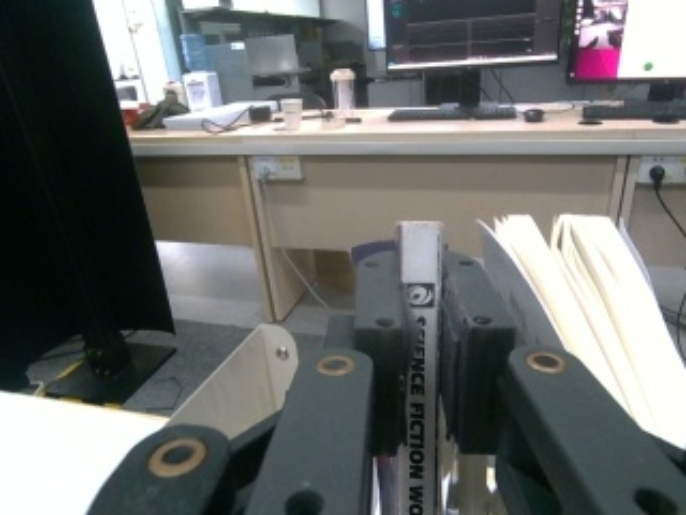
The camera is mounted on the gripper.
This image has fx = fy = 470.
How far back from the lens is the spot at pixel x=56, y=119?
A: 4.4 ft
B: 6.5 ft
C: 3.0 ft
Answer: A
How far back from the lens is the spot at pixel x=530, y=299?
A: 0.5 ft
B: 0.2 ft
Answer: A
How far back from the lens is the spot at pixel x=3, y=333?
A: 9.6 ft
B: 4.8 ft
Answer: B
